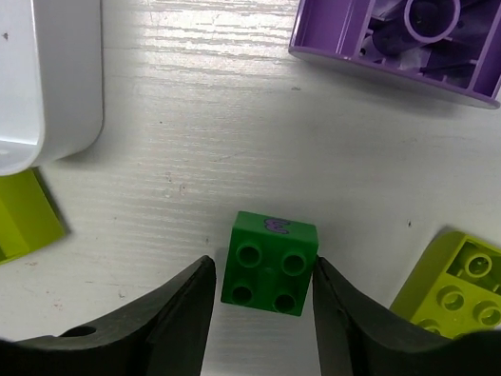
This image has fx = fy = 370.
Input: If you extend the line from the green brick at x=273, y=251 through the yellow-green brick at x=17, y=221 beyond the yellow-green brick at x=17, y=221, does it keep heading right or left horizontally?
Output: Left.
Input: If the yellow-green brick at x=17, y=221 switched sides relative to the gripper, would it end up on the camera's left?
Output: No.
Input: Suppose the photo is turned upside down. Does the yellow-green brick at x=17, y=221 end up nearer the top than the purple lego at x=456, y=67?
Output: Yes.
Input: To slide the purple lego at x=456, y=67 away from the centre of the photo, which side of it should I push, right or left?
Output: Left.
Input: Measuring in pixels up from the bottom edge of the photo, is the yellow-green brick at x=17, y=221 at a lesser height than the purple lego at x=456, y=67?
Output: Yes.
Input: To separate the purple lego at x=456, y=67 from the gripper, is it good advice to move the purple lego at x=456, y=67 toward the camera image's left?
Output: No.
